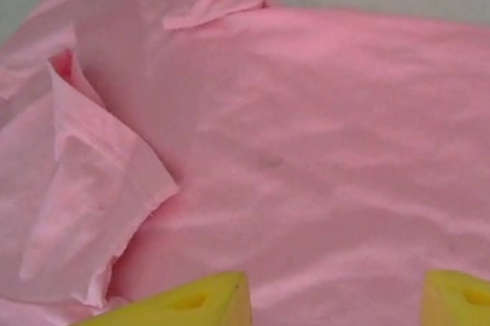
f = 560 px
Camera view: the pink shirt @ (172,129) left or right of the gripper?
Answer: left
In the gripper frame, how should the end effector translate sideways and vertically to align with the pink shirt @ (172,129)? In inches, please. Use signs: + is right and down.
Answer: [-3.9, 4.2]
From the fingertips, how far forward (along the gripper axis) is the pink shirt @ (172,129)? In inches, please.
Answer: 9.4
